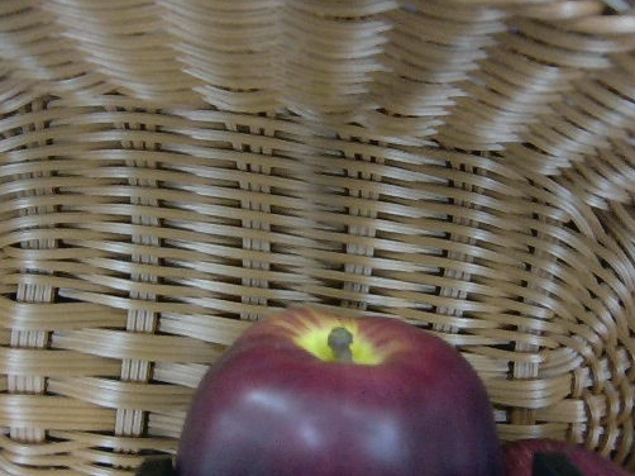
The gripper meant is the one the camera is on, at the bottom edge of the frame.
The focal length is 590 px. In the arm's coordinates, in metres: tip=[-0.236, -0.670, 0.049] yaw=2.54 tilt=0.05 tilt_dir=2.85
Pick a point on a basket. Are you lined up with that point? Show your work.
Basket: pixel (161, 150)
Spot straight below the gripper: (349, 468)
Gap right in the picture: about -0.053 m
Gap up in the picture: about 0.089 m
Picture right, in the arm's axes = (cos(yaw), sin(yaw)) = (cos(2.54), sin(2.54)) = (-0.824, 0.566)
Picture up, in the arm's axes = (-sin(yaw), cos(yaw)) = (-0.566, -0.824)
Move = gap right * picture right + gap up * picture up = -0.053 * (-0.824, 0.566) + 0.089 * (-0.566, -0.824) = (-0.007, -0.103) m
Goal = tip + move = (-0.236, -0.670) + (-0.007, -0.103) = (-0.243, -0.773) m
Length of the move = sqrt((-0.007)^2 + (-0.103)^2) = 0.103 m
Lined up (within 0.02 m)? 0.103 >= 0.02, so no
